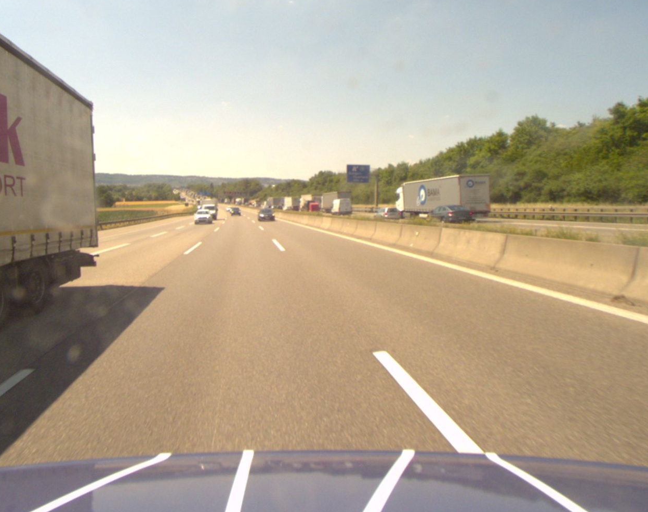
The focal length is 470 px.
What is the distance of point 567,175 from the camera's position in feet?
192

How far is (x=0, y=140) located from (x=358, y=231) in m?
19.7

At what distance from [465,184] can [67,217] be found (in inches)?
1455

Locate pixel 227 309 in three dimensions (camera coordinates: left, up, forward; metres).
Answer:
(1.67, -0.88, 7.82)

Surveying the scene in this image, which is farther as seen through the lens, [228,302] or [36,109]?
[228,302]

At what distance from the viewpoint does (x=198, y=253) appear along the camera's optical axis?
57.8 ft

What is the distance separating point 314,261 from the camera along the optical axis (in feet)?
47.5

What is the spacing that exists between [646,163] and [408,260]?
1736 inches

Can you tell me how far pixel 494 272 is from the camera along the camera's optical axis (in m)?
11.3

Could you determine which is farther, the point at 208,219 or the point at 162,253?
the point at 208,219

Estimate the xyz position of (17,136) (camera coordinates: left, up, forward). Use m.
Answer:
(4.47, 1.71, 6.15)

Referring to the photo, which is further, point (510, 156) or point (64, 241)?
point (510, 156)

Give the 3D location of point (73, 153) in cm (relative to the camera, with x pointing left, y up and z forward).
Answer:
(492, 199, 844)

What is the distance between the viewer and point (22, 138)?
6.24 metres

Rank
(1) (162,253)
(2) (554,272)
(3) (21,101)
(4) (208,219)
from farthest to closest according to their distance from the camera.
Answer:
(4) (208,219) > (1) (162,253) > (2) (554,272) > (3) (21,101)

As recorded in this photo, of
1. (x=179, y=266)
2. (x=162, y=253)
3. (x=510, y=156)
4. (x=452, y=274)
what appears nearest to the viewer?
(x=452, y=274)

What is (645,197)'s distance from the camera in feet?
153

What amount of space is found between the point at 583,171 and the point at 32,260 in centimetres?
6094

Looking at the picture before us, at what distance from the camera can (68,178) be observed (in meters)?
8.09

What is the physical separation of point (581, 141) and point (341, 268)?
208ft

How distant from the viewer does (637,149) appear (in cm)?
5284

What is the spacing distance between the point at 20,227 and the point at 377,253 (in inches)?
474

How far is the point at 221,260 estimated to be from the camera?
15.3 metres
